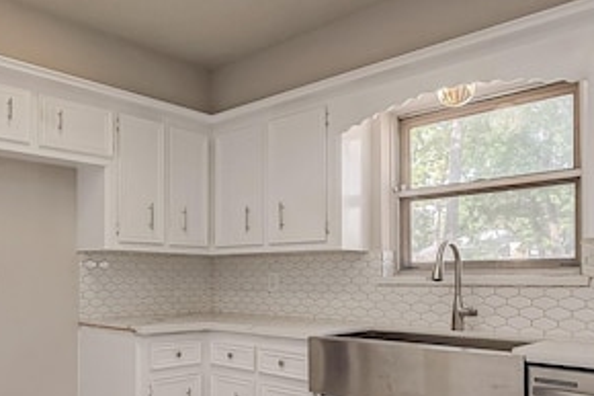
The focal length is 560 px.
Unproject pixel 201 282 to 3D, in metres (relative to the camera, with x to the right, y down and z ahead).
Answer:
(-0.68, 0.59, 3.78)

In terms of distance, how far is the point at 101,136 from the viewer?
9.62ft

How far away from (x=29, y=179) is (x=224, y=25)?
1.37 meters

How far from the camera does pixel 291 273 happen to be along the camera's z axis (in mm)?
3415

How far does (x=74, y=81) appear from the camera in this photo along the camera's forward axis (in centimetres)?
276

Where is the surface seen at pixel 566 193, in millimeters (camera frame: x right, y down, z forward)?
(1161, 5, 2684)

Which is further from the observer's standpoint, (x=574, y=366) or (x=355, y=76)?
(x=355, y=76)

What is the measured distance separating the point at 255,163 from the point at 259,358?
3.79ft

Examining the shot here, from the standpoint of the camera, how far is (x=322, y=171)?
118 inches

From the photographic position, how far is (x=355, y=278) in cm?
312

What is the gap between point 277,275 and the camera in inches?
137

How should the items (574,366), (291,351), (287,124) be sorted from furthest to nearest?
(287,124) → (291,351) → (574,366)

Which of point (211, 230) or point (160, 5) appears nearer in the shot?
point (160, 5)

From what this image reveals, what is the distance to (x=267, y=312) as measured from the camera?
3.48 m

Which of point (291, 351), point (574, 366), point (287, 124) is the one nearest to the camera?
point (574, 366)

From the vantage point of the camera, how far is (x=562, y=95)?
2.74 metres

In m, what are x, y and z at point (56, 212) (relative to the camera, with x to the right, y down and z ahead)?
(-1.38, 0.08, 3.00)

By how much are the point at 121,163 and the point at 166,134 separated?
375 millimetres

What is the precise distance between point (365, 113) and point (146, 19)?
128 cm

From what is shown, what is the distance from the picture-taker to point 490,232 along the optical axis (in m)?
2.85

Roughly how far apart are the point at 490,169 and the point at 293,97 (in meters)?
1.05

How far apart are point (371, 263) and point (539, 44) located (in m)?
1.26

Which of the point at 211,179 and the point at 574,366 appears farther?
the point at 211,179
